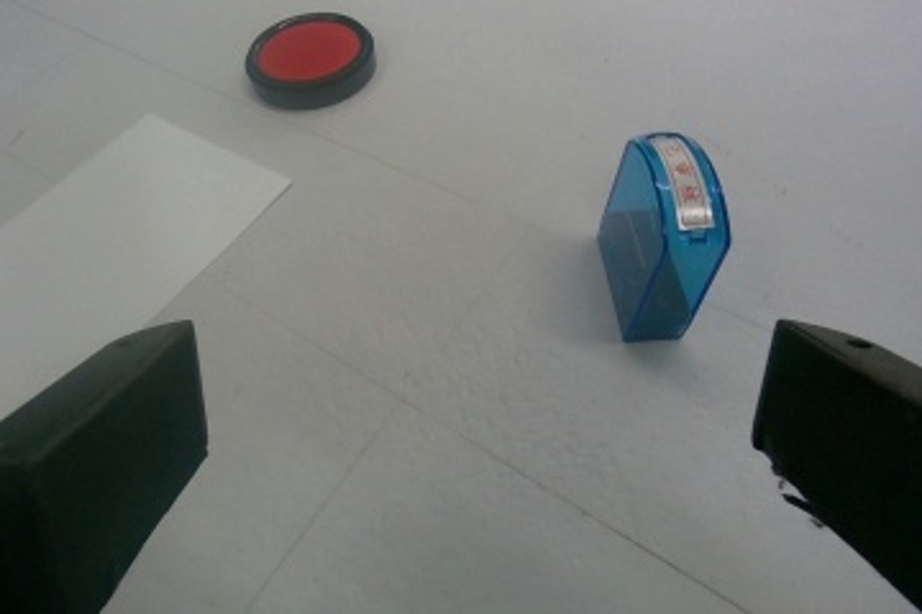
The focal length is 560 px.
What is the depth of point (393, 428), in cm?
19.1
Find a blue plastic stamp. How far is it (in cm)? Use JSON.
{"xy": [664, 236], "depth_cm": 15.8}
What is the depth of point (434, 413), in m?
0.192
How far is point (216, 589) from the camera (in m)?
0.169
